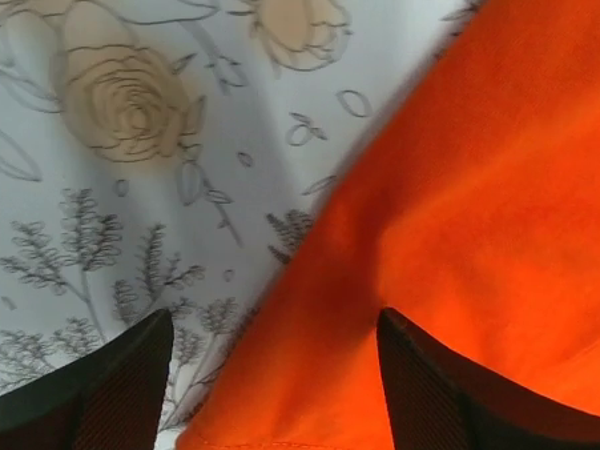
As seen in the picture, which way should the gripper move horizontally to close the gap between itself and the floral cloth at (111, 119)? Left
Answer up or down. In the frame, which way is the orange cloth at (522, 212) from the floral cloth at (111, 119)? Down
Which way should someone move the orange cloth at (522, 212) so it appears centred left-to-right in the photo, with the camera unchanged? Left
